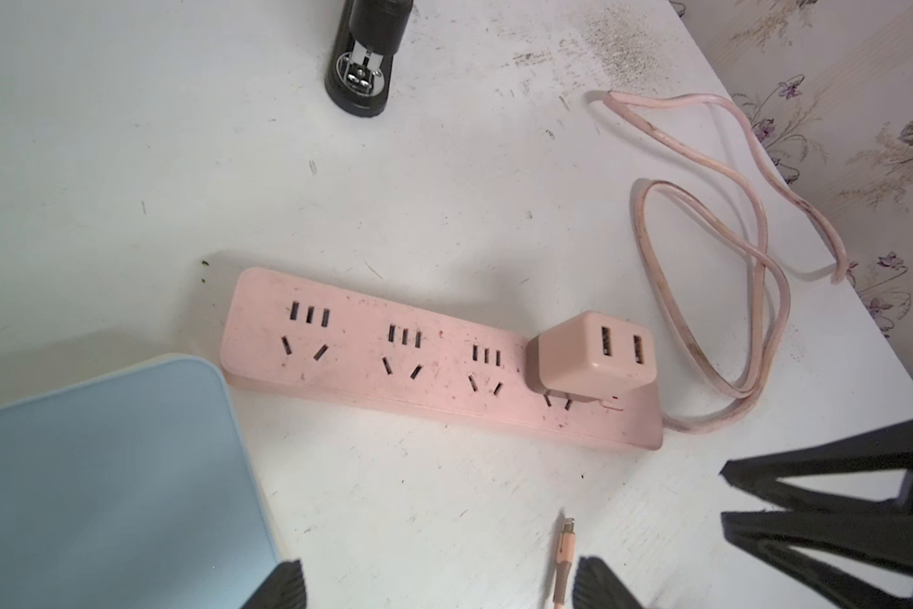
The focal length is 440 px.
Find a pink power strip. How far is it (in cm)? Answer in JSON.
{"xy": [314, 342], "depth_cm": 18.0}
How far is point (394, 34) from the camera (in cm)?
22.3
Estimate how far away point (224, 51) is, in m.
0.233
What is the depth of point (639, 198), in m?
0.345
